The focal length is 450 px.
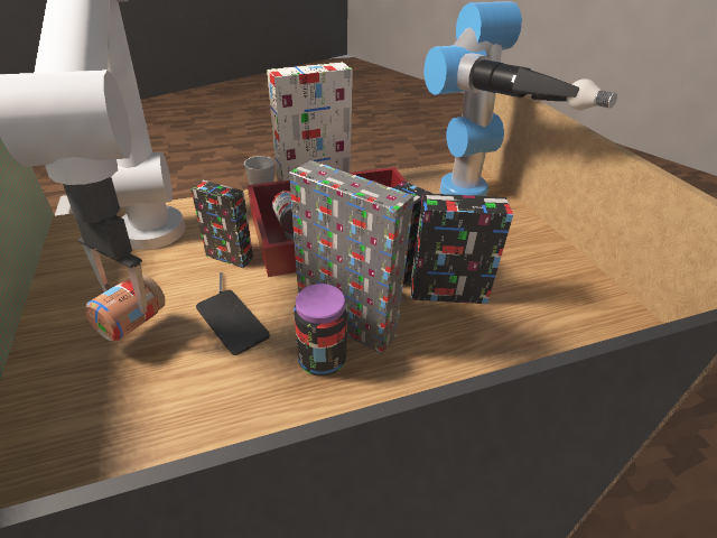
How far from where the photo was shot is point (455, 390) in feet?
1.906

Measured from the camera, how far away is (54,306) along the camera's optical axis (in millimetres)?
854

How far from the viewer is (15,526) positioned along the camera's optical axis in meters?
0.446

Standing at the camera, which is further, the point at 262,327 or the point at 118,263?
the point at 118,263

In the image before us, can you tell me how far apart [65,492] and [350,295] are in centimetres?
44.7

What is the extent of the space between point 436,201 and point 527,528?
0.849 m

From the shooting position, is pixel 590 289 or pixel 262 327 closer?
pixel 262 327

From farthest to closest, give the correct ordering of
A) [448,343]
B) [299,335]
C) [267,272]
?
1. [267,272]
2. [448,343]
3. [299,335]

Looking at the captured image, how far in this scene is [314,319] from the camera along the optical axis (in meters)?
0.665

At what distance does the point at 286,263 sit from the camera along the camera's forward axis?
0.932 metres

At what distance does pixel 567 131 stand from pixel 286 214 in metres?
0.653

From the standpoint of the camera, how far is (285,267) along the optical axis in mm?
937

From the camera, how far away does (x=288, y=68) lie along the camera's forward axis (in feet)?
3.323

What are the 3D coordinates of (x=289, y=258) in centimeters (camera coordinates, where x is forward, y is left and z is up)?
(92.6, 14.1, 2.2)

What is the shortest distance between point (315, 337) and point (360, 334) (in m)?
0.129

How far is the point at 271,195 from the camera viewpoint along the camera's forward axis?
43.49 inches

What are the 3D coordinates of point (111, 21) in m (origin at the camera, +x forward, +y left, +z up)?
(0.811, 0.443, 0.443)

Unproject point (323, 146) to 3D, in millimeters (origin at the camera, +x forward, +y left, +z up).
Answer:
(1115, 87, 302)

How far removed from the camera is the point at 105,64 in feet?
2.091

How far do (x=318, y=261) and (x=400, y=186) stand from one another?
228 mm

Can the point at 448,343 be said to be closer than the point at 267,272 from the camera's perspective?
Yes

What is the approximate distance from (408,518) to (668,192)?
29.20 inches

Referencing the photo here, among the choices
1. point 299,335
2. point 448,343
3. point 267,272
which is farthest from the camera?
point 267,272
